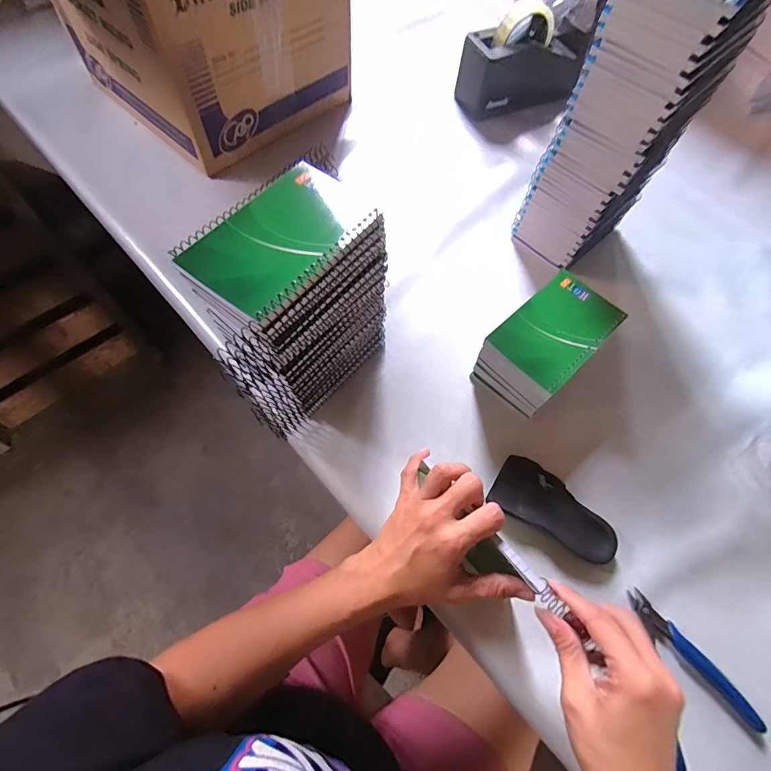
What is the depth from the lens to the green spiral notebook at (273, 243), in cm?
28.8
